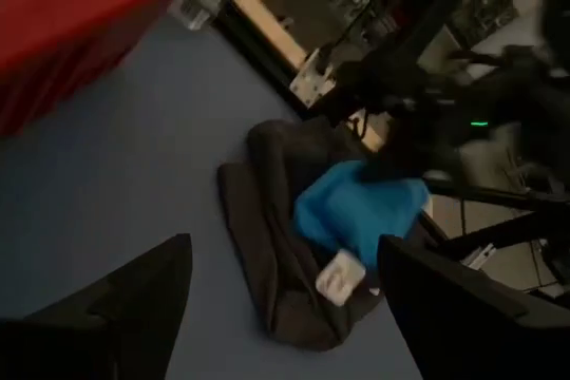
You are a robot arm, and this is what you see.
How much more must the gripper move forward for its fingers to be level with the small white tag, in inches?

9

Could you tell me how far to the left or right the small white tag is from the fingers, in inches? Use signs: + is right.

3

What is the up/down distance the TCP must travel in the tool frame to align with the small white tag, in inches? Use signs: + is up.

-6

